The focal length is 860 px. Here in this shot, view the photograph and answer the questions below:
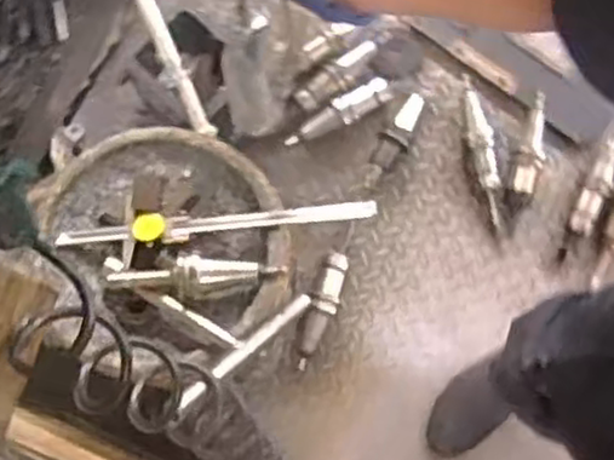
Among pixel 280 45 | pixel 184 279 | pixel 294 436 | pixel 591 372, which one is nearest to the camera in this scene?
pixel 591 372

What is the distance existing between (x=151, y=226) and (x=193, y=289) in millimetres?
93

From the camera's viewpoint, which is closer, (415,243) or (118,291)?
(118,291)

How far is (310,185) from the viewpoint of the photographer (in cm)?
140.8

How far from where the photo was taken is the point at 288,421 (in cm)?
129.1

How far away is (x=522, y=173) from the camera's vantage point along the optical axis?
133.4 centimetres

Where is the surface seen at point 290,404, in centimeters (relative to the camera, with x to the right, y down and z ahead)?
(-2.6, 26.5, 129.8)

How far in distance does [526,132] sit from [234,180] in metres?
0.53

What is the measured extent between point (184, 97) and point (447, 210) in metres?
0.45

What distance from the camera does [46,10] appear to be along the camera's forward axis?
62.1 cm

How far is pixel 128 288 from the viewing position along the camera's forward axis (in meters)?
1.01

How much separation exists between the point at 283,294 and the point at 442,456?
1.498 ft

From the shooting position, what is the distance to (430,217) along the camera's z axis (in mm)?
1371

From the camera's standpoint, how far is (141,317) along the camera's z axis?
1007mm

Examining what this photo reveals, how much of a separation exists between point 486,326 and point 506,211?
0.604 ft

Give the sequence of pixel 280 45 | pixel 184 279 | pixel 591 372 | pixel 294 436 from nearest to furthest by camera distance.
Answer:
1. pixel 591 372
2. pixel 184 279
3. pixel 280 45
4. pixel 294 436

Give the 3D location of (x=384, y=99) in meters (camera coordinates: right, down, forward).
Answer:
(0.125, -0.209, 1.376)

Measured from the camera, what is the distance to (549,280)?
1336 mm

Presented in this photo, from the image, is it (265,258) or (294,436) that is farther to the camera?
(294,436)

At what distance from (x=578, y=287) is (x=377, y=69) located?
0.47 meters

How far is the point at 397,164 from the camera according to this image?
137.4 centimetres

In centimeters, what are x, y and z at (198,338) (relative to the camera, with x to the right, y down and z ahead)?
(-12.7, 12.7, 100.4)

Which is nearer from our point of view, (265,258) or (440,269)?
(265,258)
